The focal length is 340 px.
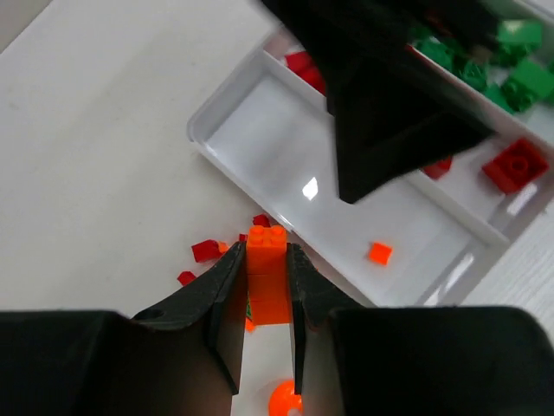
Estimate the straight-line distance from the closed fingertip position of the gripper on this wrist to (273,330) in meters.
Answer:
0.174

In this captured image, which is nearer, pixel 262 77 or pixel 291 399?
pixel 291 399

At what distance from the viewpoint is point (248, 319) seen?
29.6cm

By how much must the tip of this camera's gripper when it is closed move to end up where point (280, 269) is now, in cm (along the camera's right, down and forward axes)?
(0.6, 0.6, -1.5)

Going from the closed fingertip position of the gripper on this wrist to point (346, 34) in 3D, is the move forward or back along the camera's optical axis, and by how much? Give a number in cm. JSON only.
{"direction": "back", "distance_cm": 4.2}

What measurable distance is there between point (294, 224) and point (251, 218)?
42mm

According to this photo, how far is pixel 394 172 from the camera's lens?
0.160m

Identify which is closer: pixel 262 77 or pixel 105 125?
pixel 262 77

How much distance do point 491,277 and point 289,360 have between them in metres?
0.184

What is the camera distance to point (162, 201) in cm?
33.5

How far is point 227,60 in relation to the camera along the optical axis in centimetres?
35.1

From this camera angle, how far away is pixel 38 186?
0.359 meters

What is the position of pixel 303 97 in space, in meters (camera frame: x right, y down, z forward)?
(0.023, -0.110, 0.324)

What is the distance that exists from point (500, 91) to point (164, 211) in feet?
1.052

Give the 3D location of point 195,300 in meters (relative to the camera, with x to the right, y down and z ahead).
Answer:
(-0.021, 0.022, 0.085)

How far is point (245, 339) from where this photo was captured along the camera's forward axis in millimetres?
301

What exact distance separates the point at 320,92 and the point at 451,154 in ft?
0.629

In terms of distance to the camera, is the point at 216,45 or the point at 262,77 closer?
the point at 262,77

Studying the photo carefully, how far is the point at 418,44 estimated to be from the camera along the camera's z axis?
0.294m

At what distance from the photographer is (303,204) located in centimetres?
31.0

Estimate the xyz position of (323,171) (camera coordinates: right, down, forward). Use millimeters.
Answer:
(40, -38, 312)

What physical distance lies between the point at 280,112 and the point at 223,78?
75 millimetres

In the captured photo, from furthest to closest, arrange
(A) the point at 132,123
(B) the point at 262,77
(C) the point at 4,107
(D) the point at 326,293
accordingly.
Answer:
(C) the point at 4,107, (A) the point at 132,123, (B) the point at 262,77, (D) the point at 326,293

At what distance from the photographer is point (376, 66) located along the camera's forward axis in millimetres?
121

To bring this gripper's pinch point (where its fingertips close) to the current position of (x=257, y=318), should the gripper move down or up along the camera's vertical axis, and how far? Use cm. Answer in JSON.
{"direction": "down", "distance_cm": 2.9}

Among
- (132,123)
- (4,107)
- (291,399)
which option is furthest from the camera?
(4,107)

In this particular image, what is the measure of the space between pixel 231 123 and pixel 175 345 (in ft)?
0.983
